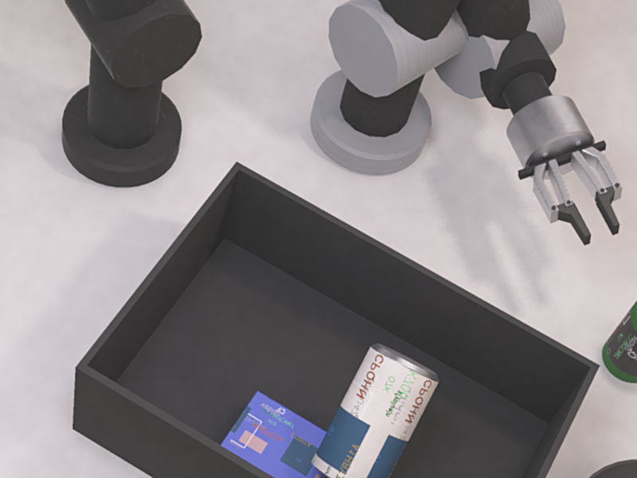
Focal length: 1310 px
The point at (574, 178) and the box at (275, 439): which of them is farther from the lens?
The point at (574, 178).
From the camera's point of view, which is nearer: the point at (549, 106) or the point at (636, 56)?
The point at (549, 106).
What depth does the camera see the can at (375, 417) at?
1.11 m.
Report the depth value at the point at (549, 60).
1.29 m.
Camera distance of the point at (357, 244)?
1.21 m.
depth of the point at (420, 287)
1.21 m.
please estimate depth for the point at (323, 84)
1.41 m.
